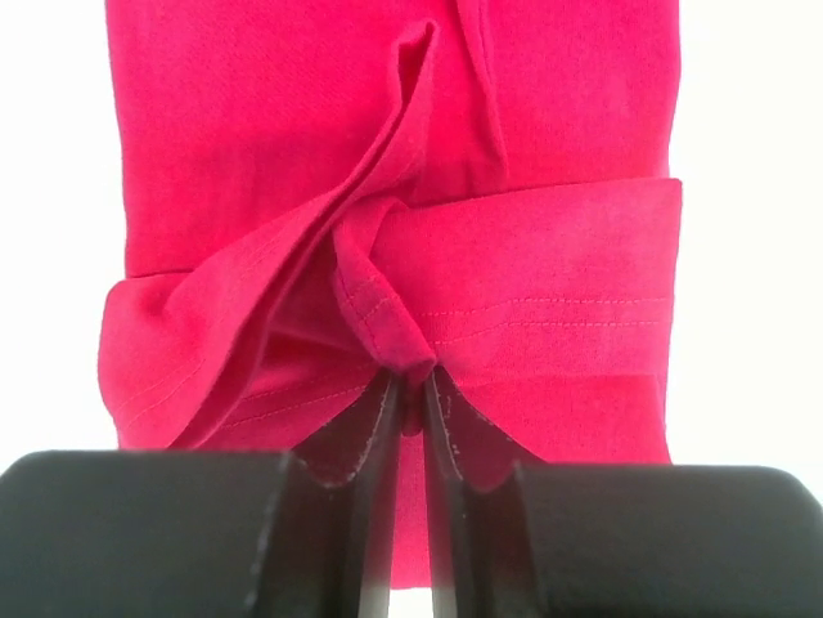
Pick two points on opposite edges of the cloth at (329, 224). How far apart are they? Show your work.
Actual size ≈ 19.5 cm
Edges: (128, 220), (677, 232)
Size in the image = √((677 − 128)² + (232 − 220)²) = 549 px
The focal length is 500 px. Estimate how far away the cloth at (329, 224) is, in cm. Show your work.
Depth = focal length × actual size / size in the image = 500 × 19.5 / 549 = 17.8 cm
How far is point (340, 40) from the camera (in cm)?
17.0
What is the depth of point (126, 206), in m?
0.180
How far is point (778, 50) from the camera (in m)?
0.176
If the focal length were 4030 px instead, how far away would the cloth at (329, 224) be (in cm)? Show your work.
Depth = focal length × actual size / size in the image = 4030 × 19.5 / 549 = 143.1 cm
